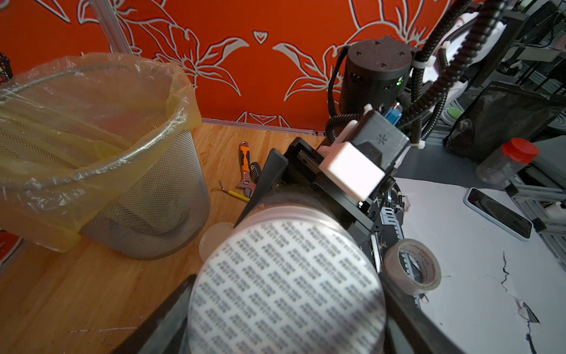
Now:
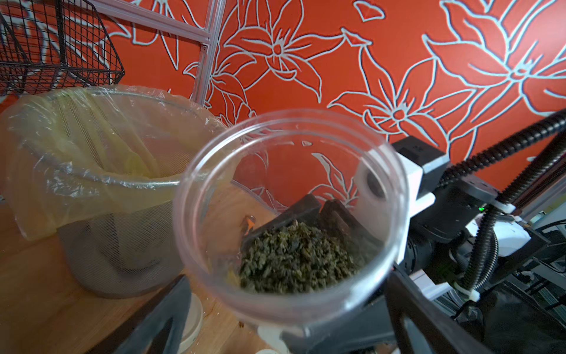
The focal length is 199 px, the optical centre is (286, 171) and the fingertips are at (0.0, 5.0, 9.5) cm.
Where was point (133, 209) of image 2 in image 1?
[126, 187]
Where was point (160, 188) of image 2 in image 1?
[134, 158]
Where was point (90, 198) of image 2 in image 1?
[80, 198]
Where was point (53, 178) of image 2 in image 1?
[31, 199]
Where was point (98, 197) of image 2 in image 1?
[86, 193]
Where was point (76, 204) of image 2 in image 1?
[73, 209]
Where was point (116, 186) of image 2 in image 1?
[92, 177]
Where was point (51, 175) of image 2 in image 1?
[27, 198]
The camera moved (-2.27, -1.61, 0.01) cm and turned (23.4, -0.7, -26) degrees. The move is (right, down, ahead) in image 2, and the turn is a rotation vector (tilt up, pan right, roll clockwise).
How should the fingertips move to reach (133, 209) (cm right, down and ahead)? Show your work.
Match in image 1: (126, 187)
Lens distortion: small
With the camera's turn undone = (126, 187) rotated by (-23.4, 0.7, 26) degrees = (114, 194)
Shift in x = 114 - 133 = -19 px
Pixels from centre = 114 - 286 = -172 px
Depth = (focal length * move right - pixels from centre * move ahead) / shift = (199 * (-2.27) - (-172) * 0.01) / (-19) = (-451.73 - (-1.72)) / (-19) = -450.01 / (-19) = 23.7 cm
Right of the camera ≈ -18.3 cm
Down from the camera ≈ 4.2 cm
Offset = (right, down, depth) - fingertips = (-18.3, 4.2, 23.7) - (0.0, 5.0, 9.5) = (-18.3, -0.8, 14.2) cm
Between the fingers? no
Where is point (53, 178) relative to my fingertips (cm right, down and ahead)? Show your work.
Match in image 1: (31, 199)
Lens distortion: small, but non-square pixels can throw off triangulation
Depth by eye ≈ 19.6 cm
Right of the camera ≈ -23.1 cm
Down from the camera ≈ 0.7 cm
Offset = (right, down, depth) - fingertips = (-23.1, 0.7, 19.6) - (0.0, 5.0, 9.5) = (-23.1, -4.3, 10.1) cm
Between the fingers? no
